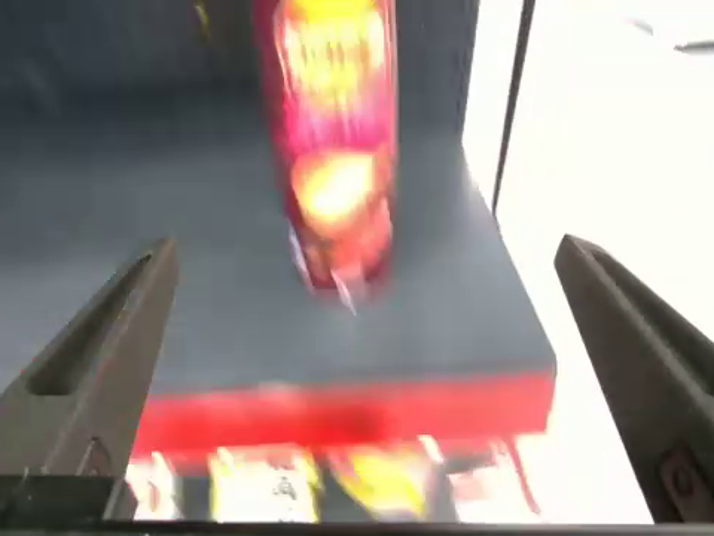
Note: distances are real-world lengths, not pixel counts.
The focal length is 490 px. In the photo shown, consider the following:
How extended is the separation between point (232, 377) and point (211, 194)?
0.19m

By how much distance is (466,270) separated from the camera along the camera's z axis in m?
0.35

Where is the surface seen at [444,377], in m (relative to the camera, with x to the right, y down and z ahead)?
(0.051, 0.065, 0.294)

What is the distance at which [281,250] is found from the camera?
1.226ft

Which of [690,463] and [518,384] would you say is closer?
[690,463]

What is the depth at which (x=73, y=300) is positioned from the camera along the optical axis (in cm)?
33.8

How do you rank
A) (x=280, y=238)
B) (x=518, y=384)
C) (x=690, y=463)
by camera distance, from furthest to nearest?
(x=280, y=238) > (x=518, y=384) > (x=690, y=463)

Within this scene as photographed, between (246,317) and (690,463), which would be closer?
(690,463)

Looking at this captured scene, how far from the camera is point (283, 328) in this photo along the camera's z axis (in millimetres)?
319

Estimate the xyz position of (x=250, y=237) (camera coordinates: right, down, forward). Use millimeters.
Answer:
(-85, -24, 384)

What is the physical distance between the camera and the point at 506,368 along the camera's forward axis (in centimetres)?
29.6

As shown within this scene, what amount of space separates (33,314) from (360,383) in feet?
0.77

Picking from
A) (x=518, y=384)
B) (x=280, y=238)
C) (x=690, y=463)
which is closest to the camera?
(x=690, y=463)

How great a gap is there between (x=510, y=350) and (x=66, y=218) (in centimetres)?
37.1

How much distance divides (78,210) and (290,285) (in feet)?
0.71

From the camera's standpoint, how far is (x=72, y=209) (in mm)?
413

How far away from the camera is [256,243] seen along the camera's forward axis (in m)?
0.38

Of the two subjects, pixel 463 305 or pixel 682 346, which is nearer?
pixel 682 346

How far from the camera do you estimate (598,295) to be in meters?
0.11

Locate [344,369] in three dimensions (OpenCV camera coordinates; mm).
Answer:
(-8, 62, 296)

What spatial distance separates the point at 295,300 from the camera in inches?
13.25

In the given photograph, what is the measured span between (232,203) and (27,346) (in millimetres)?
188

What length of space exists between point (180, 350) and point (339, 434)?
0.11 m
